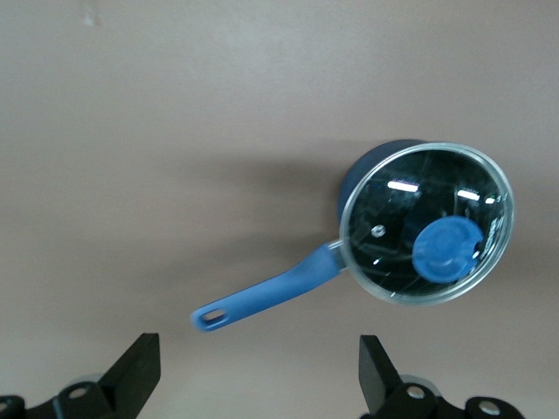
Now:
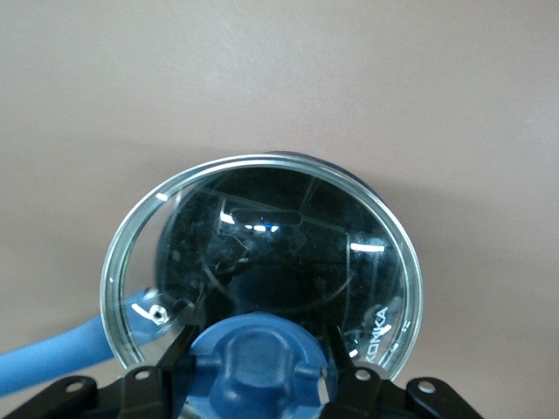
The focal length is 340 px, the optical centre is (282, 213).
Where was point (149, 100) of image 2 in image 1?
[307, 107]
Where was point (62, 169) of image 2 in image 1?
[241, 163]
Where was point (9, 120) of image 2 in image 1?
[206, 131]
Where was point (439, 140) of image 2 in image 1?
[522, 118]
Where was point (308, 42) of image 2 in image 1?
[424, 55]
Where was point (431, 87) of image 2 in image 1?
[516, 79]
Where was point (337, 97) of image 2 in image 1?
[445, 93]
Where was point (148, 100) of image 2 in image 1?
[306, 108]
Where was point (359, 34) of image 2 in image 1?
[462, 45]
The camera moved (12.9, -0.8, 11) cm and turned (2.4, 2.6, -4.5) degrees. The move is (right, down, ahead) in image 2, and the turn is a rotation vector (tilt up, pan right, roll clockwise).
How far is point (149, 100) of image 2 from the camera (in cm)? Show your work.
Same point in image 1: (307, 107)
Lens distortion: small
With the camera's turn undone = (307, 107) rotated by (-2.4, -2.6, 4.5) degrees = (299, 124)
Disparity in x = 299 − 149 = 150 px
Pixels from centre = 299 − 282 = 17 px
Depth = (focal length × move right − pixels from centre × move ahead) ÷ disparity = (340 × 12.9 − 17 × 11) ÷ 150 = (4386 − 187) ÷ 150 = 4199 ÷ 150 = 28.0 cm
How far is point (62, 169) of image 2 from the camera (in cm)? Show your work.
Same point in image 1: (241, 163)
Lens distortion: small
With the camera's turn undone = (241, 163) rotated by (-2.4, -2.6, 4.5) degrees = (229, 174)
Disparity in x = 229 − 62 = 167 px
Pixels from centre = 229 − 282 = -53 px
Depth = (focal length × move right − pixels from centre × move ahead) ÷ disparity = (340 × 12.9 − (-53) × 11) ÷ 167 = (4386 − (-583)) ÷ 167 = 4969 ÷ 167 = 29.8 cm
